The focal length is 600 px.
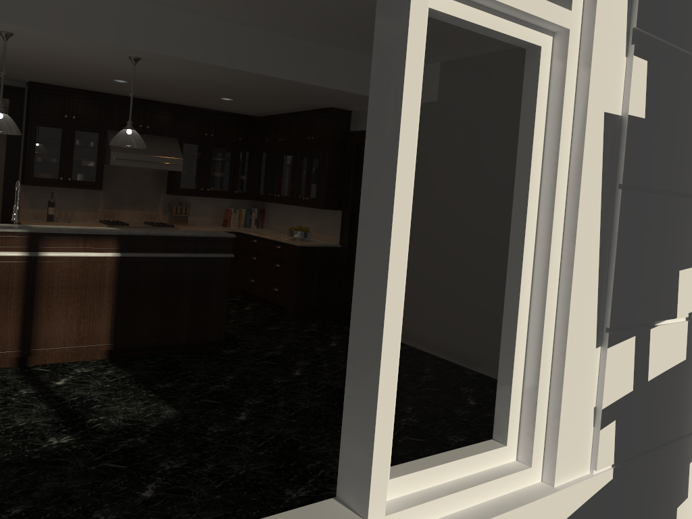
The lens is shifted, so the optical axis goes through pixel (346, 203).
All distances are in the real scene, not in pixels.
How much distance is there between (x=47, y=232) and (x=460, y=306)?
3693 millimetres

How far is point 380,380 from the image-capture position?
5.44 feet

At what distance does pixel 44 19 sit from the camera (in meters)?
4.48

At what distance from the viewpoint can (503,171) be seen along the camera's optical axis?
17.8 ft

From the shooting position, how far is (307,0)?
4.54 metres

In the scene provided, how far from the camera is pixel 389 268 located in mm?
1652

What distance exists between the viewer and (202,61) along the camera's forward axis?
5196mm

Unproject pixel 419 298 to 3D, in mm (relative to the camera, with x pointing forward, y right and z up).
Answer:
(6265, 770, -1000)

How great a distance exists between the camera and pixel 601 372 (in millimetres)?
2220

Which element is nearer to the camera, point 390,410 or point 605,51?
point 390,410

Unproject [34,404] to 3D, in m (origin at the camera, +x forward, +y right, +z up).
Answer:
(3.94, -2.06, -1.33)

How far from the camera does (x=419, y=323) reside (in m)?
6.23

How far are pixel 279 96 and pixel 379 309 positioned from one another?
5.42 metres

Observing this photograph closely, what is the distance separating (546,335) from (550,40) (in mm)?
1043

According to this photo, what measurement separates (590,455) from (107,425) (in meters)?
2.85

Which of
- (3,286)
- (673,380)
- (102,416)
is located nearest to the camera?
(673,380)

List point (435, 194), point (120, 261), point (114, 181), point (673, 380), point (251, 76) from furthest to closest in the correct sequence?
point (114, 181)
point (435, 194)
point (251, 76)
point (120, 261)
point (673, 380)

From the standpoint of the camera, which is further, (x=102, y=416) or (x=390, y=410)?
(x=102, y=416)

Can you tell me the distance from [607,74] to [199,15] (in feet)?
12.8

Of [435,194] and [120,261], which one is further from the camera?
[435,194]

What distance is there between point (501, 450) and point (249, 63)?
423 centimetres

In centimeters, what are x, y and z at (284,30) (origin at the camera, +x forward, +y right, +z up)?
(547, -57, 158)

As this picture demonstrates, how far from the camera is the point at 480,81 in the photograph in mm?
5737
